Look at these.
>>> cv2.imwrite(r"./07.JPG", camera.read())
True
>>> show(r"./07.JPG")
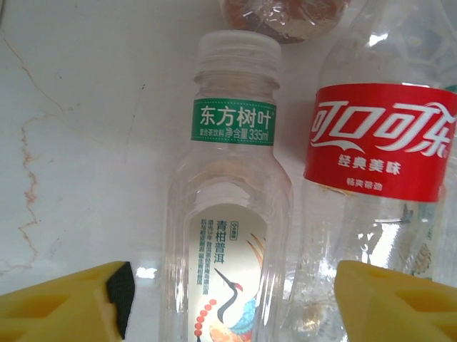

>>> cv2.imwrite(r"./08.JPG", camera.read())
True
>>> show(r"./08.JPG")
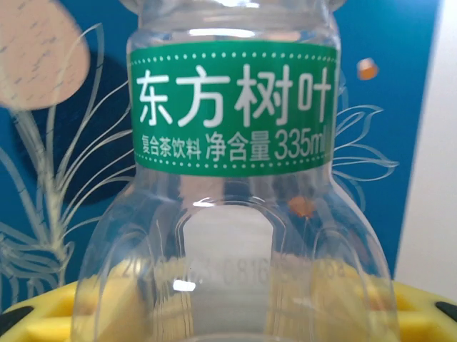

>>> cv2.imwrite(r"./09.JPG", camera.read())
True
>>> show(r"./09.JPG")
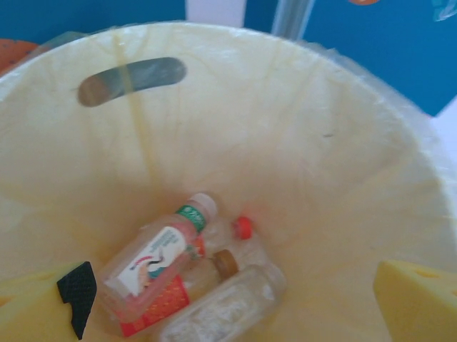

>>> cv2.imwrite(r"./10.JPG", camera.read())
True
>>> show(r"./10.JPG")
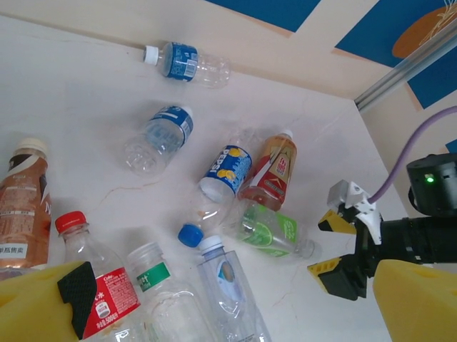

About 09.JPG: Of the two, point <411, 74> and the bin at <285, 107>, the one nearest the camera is the bin at <285, 107>.
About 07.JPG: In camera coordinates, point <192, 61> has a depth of 161 mm.
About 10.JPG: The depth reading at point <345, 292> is 354 mm.
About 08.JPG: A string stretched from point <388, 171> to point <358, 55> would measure 201 mm.
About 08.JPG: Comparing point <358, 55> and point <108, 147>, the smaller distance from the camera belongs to point <108, 147>.
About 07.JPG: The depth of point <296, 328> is 185 mm.
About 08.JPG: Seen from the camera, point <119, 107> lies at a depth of 313 mm.
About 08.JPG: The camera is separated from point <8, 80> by 228 mm.
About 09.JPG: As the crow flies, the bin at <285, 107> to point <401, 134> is 97 mm.
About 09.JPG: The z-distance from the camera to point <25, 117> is 168 mm.
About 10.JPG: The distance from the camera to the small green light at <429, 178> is 300 mm.
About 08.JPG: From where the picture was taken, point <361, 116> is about 480 mm away.
